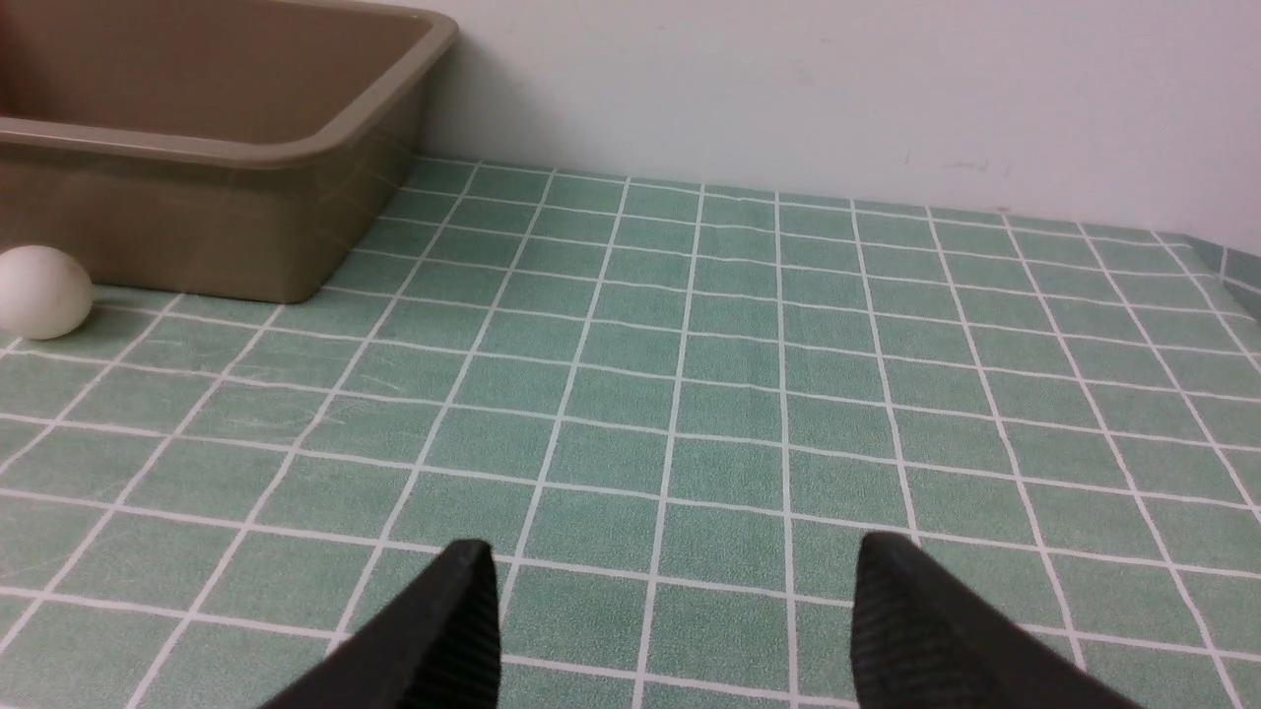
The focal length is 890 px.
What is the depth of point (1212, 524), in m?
0.353
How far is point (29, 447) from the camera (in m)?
0.334
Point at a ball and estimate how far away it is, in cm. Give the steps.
Location: (45, 284)
Endpoints: (46, 246), (46, 339)
Size in pixels = 339 - 246 = 93 px
Actual size ≈ 3.9 cm
Distance from the camera = focal length × actual size / size in pixels = 890 × 3.9 / 93 = 37.3 cm
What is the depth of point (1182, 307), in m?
0.495
